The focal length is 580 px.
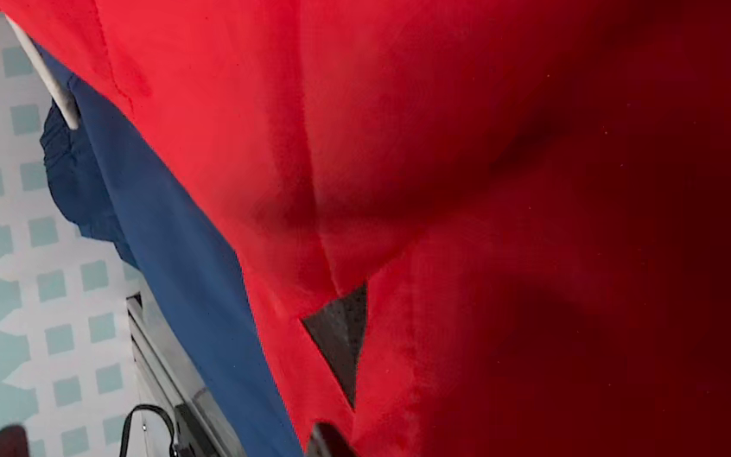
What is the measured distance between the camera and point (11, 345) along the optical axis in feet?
1.916

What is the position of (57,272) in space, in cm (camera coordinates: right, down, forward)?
(-34.2, 5.2, 60.0)

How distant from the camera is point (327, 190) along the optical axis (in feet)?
0.327

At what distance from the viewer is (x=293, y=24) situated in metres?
0.078

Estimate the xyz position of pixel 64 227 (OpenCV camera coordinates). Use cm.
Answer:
(-33.3, 0.4, 59.5)

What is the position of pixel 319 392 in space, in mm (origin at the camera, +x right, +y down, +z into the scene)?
(-15, 43, 178)

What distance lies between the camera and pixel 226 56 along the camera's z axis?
0.090m

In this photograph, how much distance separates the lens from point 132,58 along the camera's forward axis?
0.121m

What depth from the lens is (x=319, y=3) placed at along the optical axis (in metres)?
0.073

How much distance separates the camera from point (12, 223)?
56.0cm

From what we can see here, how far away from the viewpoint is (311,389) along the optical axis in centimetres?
18.0

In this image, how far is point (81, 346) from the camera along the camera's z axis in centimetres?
63.2
